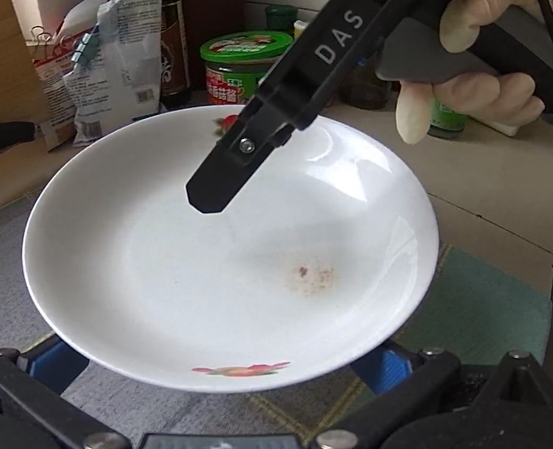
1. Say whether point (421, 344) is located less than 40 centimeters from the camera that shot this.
yep
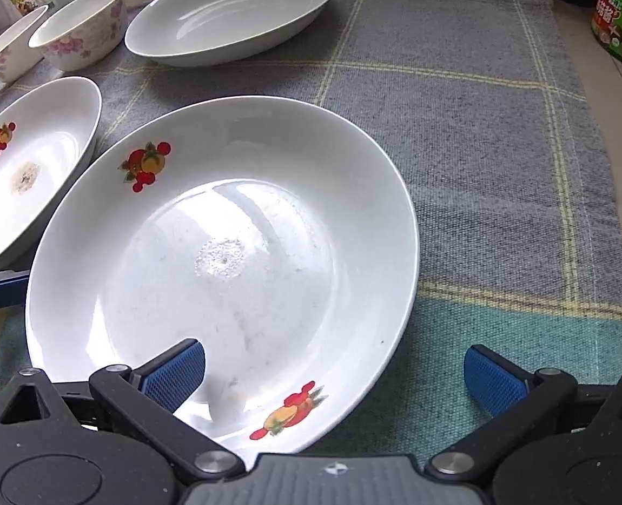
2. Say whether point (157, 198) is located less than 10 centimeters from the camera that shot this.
nope
